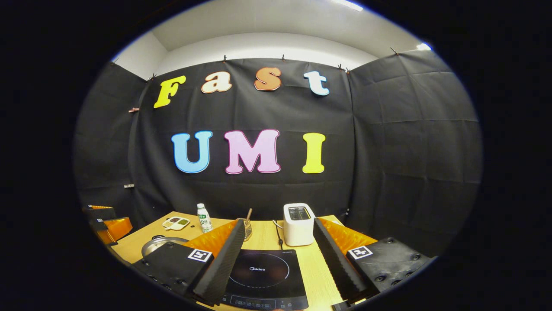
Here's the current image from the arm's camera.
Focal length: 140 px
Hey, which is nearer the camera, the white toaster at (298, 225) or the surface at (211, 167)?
It looks like the white toaster at (298, 225) is nearer.
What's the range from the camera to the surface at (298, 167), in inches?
The depth is 38.4 in.
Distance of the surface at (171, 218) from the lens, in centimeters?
64.4 cm or so.
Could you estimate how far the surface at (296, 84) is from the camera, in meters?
Depth: 0.993 m.
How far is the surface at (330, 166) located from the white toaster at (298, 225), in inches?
They're about 25.5 in apart.
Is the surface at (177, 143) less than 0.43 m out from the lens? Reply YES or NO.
NO
